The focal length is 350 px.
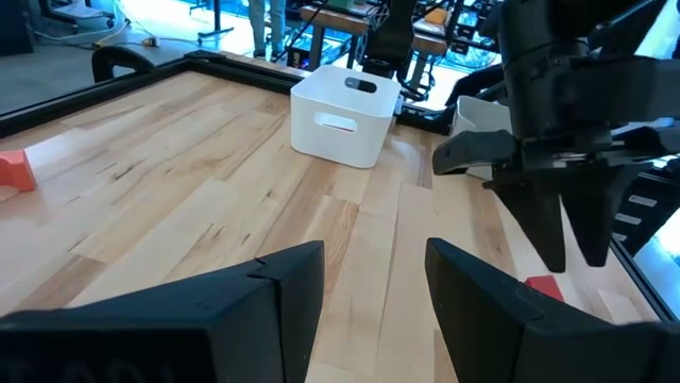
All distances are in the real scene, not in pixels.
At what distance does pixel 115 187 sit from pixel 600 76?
1.386ft

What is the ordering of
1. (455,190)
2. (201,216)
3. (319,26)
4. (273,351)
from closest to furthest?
(273,351), (201,216), (455,190), (319,26)

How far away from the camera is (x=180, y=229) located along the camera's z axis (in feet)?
1.061

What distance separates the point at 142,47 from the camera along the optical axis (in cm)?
321.3

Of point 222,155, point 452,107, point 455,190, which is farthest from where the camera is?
point 452,107

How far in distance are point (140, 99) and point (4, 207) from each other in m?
0.277

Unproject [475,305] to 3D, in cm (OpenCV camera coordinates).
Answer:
(2.8, 2.3, 7.3)

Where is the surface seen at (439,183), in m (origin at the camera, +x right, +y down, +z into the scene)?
(0.138, -0.016, 0.496)

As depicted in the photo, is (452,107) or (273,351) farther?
(452,107)

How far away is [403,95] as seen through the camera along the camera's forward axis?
717mm

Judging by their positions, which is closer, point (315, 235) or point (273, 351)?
point (273, 351)

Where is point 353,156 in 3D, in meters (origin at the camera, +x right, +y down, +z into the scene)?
(0.013, -0.052, 0.476)

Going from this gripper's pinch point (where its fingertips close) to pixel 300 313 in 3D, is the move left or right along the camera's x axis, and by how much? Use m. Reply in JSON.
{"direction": "left", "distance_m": 0.019}

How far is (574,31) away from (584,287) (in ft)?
0.878

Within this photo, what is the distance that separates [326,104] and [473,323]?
15.56 inches

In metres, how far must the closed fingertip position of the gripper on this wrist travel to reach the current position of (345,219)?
0.275

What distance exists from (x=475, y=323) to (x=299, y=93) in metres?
0.451

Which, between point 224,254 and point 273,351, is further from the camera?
point 224,254

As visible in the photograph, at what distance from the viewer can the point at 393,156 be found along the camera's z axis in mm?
536

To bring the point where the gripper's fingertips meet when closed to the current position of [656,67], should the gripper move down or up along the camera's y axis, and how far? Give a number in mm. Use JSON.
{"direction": "up", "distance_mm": 88}

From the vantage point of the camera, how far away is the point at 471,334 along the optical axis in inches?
2.97

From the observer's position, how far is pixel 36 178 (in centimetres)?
34.1

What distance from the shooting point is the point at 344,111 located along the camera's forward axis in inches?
17.25

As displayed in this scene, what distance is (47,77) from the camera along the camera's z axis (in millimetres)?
2426

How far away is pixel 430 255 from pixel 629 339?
62mm

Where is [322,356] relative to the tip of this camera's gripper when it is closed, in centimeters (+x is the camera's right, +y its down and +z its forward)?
(-2.6, 10.0, 14.3)

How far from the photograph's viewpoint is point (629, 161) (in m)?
0.241
